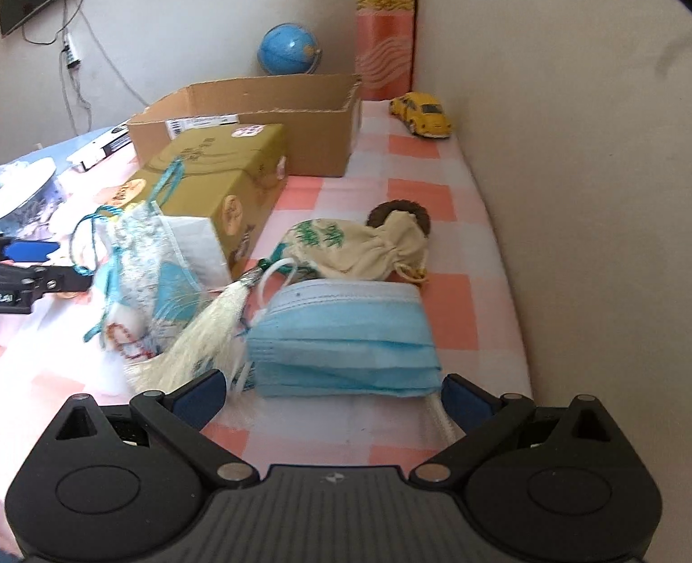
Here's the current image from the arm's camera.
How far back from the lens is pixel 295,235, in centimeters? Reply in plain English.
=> Looking through the camera, pixel 295,235 is about 19.3 centimeters away.
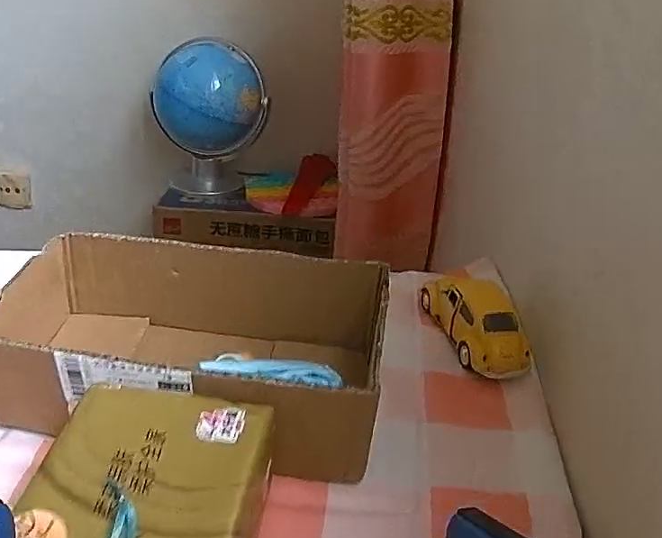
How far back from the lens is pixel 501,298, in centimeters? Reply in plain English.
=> Looking through the camera, pixel 501,298 is about 46.9 centimeters away.
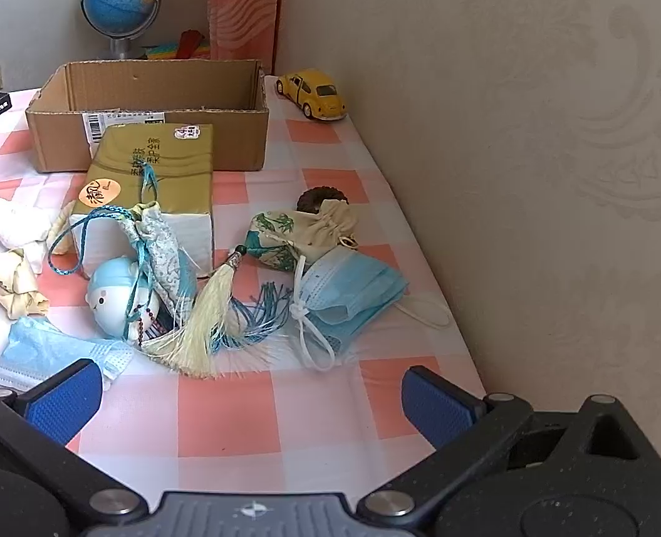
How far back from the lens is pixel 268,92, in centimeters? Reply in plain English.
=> Looking through the camera, pixel 268,92 is about 58.4 centimeters away.
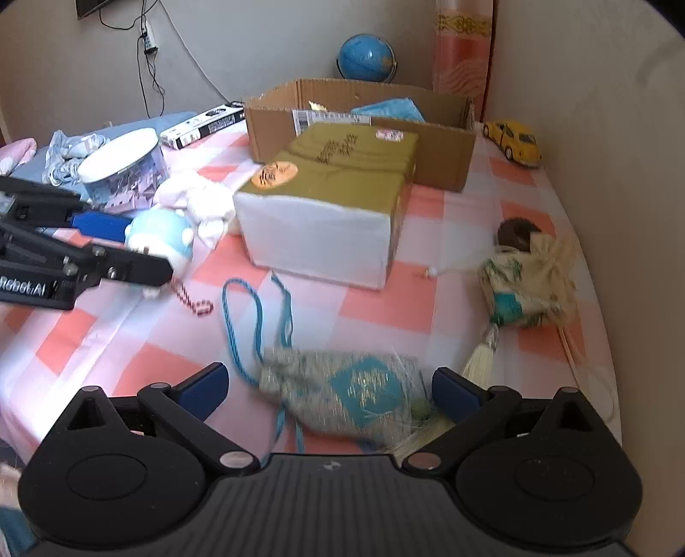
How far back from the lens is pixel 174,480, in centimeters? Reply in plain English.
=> Looking through the camera, pixel 174,480 is about 4.7 centimeters away.
